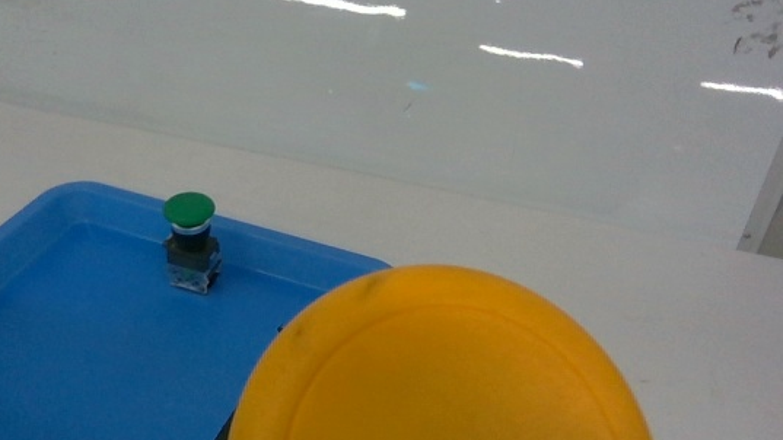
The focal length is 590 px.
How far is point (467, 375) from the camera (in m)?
0.069
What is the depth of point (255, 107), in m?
0.648
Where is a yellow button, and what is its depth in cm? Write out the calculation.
Position in the image: (430, 420)
Opposite edges: (235, 416), (640, 416)
Apparent size = 640 − 235 = 405 px
True size ≈ 4.8 cm
Distance = focal length × true size / apparent size = 590 × 4.8 / 405 = 7.0 cm
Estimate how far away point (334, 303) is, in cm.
7.6
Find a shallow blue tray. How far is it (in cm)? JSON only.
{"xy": [48, 376], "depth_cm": 39.3}
